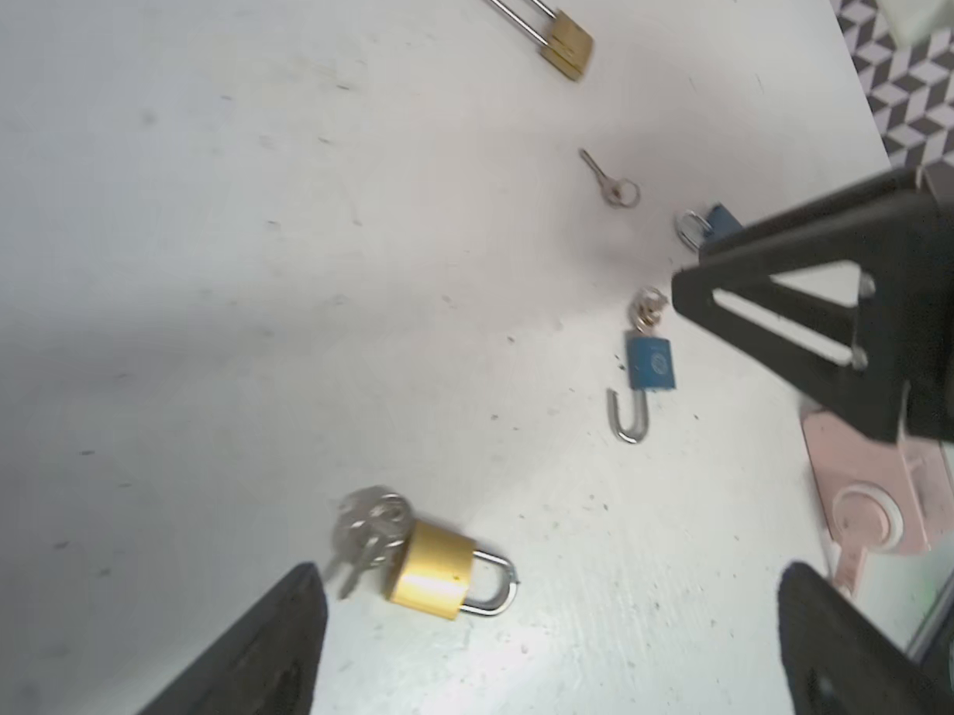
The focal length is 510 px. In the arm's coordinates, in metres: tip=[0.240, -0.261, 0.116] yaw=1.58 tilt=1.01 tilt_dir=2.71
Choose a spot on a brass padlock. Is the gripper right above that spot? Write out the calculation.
Brass padlock: at (565, 48)
Spot straight below the gripper: (369, 569)
Offset right in the picture ≈ 0.069 m
Offset up in the picture ≈ 0.235 m
Picture right, in the arm's axes = (cos(yaw), sin(yaw)) = (cos(1.58), sin(1.58)) = (-0.009, 1.000)
Picture up, in the arm's axes = (-sin(yaw), cos(yaw)) = (-1.000, -0.009)
Move = offset right × picture right + offset up × picture up = 0.069 × (-0.009, 1.000) + 0.235 × (-1.000, -0.009) = (-0.236, 0.067) m
New position = tip + move = (0.240, -0.261) + (-0.236, 0.067) = (0.004, -0.194) m
Length of the move = √((-0.236)² + 0.067²) = 0.245 m
Lined up (within 0.02 m)? 0.245 ≥ 0.02, so no
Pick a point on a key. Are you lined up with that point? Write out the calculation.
Key: at (621, 194)
Spot straight below the gripper: (369, 569)
Offset right in the picture ≈ 0.116 m
Offset up in the picture ≈ 0.172 m
Picture right, in the arm's axes = (cos(yaw), sin(yaw)) = (cos(1.58), sin(1.58)) = (-0.009, 1.000)
Picture up, in the arm's axes = (-sin(yaw), cos(yaw)) = (-1.000, -0.009)
Move = offset right × picture right + offset up × picture up = 0.116 × (-0.009, 1.000) + 0.172 × (-1.000, -0.009) = (-0.173, 0.114) m
New position = tip + move = (0.240, -0.261) + (-0.173, 0.114) = (0.067, -0.147) m
Length of the move = √((-0.173)² + 0.114²) = 0.207 m
Lined up (within 0.02 m)? 0.207 ≥ 0.02, so no
